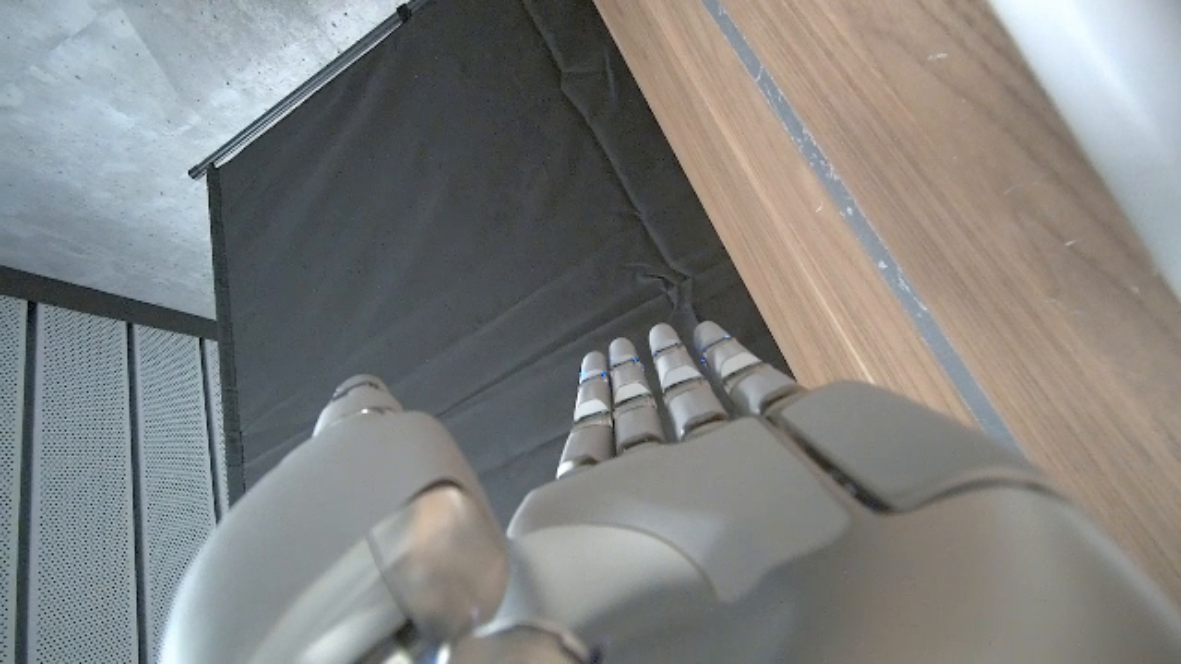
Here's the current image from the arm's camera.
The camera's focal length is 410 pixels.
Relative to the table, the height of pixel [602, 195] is 0.117 m.
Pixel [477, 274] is 0.338 m above the table.
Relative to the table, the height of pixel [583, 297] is 0.198 m.
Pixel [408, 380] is 0.495 m above the table.
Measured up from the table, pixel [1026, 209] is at 0.000 m.
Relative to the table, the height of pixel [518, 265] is 0.271 m.
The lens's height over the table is 0.155 m.
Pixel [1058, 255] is 0.000 m above the table.
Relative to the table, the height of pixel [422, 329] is 0.453 m.
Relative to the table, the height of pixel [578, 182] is 0.139 m.
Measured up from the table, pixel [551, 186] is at 0.181 m.
